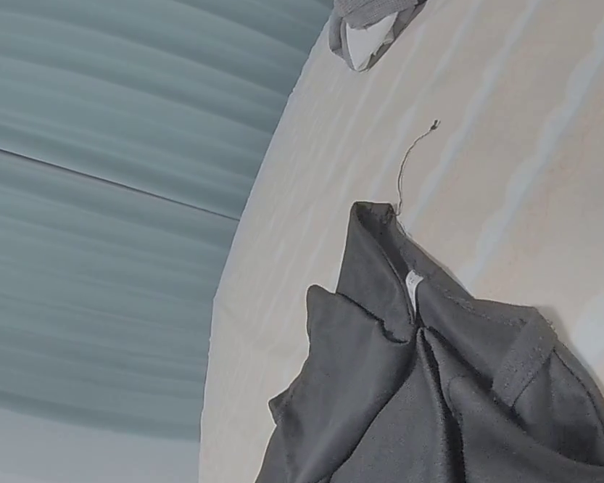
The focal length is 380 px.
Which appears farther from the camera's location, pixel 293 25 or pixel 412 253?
pixel 293 25

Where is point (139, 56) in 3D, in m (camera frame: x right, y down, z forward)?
(-0.678, -0.732, 1.485)

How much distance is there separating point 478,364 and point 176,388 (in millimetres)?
2409

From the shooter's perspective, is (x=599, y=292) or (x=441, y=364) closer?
(x=599, y=292)

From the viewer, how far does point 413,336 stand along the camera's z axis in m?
0.178

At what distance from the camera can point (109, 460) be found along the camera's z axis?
6.991 ft

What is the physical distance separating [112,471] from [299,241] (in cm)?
241.8

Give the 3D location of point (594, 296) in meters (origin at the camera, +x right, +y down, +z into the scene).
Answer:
(0.095, 0.016, 0.098)

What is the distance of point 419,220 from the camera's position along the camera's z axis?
0.229m

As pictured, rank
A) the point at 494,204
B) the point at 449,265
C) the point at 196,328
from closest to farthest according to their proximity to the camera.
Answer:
the point at 494,204, the point at 449,265, the point at 196,328

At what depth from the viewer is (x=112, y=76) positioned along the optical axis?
1.502 m

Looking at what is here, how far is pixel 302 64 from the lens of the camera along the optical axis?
5.085 feet

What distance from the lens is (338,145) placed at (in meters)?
0.459

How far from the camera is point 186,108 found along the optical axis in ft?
5.224

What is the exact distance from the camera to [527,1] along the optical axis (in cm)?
18.8

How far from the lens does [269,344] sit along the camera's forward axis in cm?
49.3

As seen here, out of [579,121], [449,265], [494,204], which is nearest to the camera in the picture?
[579,121]

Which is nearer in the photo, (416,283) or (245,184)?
(416,283)

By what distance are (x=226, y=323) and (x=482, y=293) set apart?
0.911 meters

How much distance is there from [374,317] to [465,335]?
83 mm

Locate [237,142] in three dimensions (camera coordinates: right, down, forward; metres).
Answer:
(-0.285, -0.421, 1.672)

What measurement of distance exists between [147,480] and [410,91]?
8.595 feet

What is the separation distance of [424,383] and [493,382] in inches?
1.84
